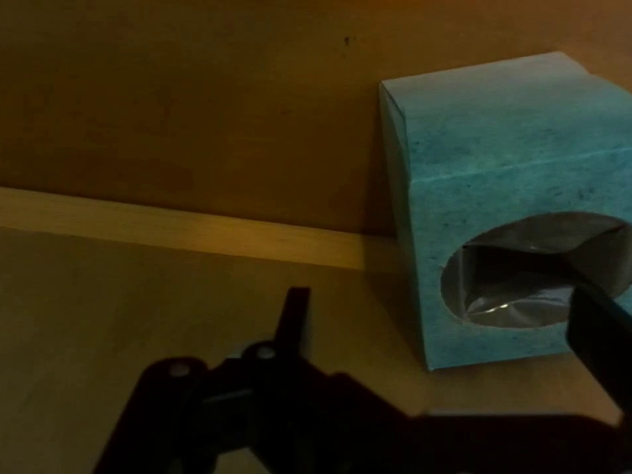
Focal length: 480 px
farthest of the box seen at (521, 131) and the surface at (53, 237): surface at (53, 237)
farthest of the surface at (544, 311) and the surface at (50, 263): surface at (50, 263)
farthest of the surface at (23, 274) and the surface at (301, 255): surface at (301, 255)
the surface at (143, 187) distance from viewpoint (m): 0.341
sensor-to-surface at (297, 103) distance (m): 0.304
distance between the surface at (23, 274) and the box seen at (521, 131) (m): 0.262
dist the surface at (297, 103) to the surface at (301, 255) (m): 0.099
